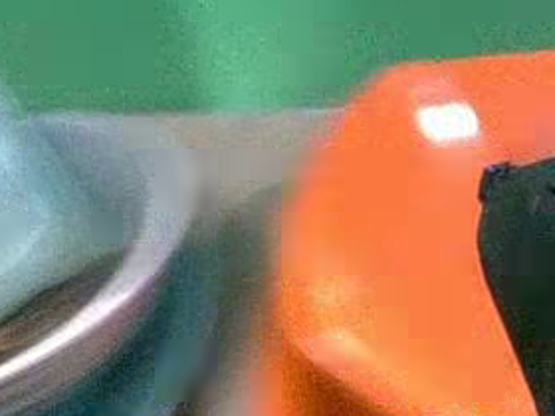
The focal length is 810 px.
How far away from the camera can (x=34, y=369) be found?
213 mm

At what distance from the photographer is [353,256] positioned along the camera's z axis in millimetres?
247

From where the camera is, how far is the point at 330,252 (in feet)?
0.791

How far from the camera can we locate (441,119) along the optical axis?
0.290 m

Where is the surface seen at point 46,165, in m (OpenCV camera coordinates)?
(-0.073, -0.013, 0.249)

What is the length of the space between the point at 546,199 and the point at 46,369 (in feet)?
0.525

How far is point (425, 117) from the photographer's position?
0.289m

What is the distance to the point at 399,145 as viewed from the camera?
0.282 meters

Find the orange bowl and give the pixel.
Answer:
(403,256)

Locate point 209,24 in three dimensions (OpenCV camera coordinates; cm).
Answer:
(-3.4, -9.2, 40.0)

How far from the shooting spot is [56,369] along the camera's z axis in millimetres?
218

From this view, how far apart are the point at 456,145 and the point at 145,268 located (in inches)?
4.71

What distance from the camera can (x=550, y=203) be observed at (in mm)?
91

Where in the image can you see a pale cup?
[6,208]
